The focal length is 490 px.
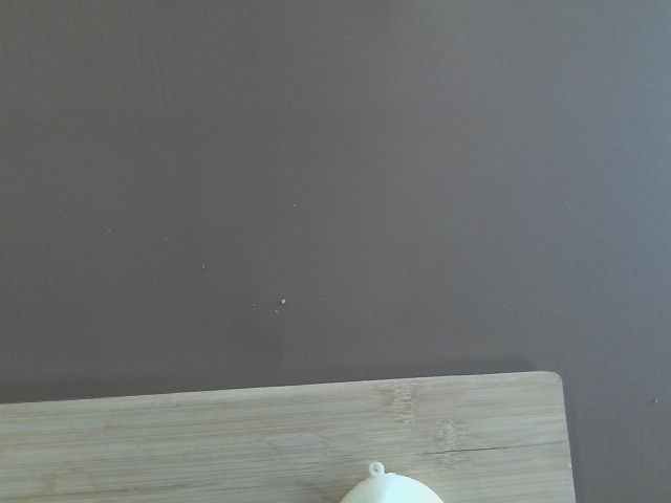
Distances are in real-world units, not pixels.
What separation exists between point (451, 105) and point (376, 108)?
0.148 ft

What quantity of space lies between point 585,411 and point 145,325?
0.240m

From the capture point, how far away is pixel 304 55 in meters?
0.281

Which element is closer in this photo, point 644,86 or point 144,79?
point 144,79

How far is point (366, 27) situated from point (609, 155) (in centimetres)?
16.7

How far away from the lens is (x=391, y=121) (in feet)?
0.923

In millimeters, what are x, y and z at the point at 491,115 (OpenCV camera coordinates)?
(92, -83, 290)

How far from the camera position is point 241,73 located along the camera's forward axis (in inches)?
10.79

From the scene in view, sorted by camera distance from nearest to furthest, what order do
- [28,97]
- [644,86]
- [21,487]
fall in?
[21,487]
[28,97]
[644,86]

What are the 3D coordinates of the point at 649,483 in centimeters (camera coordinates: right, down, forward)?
(17.2, 12.6, 26.6)

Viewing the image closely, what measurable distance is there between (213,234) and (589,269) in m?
0.214

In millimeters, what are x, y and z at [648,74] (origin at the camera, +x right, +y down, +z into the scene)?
(200, -115, 311)

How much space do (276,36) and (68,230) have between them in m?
0.156

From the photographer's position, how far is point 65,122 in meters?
0.256

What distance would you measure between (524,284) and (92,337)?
9.08 inches

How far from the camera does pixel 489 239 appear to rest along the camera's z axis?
0.278 m

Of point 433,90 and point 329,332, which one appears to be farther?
point 433,90

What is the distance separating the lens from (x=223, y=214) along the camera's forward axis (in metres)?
0.260

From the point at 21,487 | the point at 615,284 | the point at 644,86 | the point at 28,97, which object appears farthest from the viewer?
the point at 644,86

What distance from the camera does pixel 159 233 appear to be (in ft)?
0.833

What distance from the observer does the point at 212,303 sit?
0.825 ft

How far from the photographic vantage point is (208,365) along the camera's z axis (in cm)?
24.6

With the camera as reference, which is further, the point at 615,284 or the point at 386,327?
the point at 615,284
